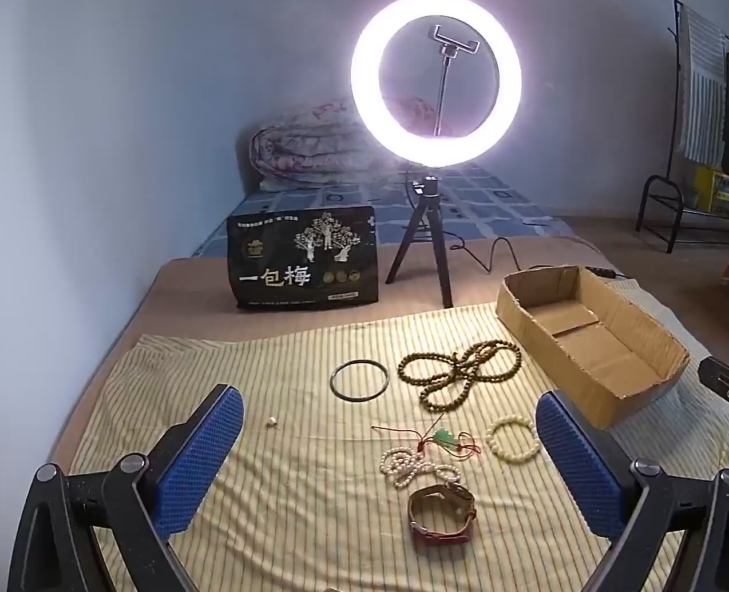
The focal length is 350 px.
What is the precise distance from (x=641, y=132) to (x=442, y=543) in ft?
8.12

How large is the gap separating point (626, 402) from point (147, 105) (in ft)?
3.07

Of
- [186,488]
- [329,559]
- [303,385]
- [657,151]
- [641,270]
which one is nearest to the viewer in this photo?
[186,488]

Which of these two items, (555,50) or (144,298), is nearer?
(144,298)

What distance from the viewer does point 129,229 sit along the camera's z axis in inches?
22.05

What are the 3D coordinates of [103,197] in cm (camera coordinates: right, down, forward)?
(-45.4, -16.6, 47.0)

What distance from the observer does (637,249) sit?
4.755ft

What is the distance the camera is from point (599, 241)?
1.56 m

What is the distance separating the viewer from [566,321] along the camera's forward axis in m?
0.47

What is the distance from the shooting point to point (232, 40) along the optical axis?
94.7 centimetres

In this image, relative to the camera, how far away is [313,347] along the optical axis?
1.555 feet

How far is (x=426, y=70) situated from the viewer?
1.48 metres

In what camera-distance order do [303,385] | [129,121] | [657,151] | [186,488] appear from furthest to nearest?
[657,151] > [129,121] > [303,385] > [186,488]

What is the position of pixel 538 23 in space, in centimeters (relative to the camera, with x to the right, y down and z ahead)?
(89.7, -145.2, 128.6)

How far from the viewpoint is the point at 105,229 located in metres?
0.48

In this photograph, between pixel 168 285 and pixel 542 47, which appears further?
pixel 542 47

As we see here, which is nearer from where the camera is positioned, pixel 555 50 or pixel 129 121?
pixel 129 121

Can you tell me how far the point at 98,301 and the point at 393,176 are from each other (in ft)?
3.56

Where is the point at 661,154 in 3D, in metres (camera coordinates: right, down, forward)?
(1.987, -0.954, 1.601)

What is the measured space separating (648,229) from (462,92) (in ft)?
4.71

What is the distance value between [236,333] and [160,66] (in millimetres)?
638

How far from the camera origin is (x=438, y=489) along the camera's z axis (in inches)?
10.90

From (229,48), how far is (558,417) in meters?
1.35
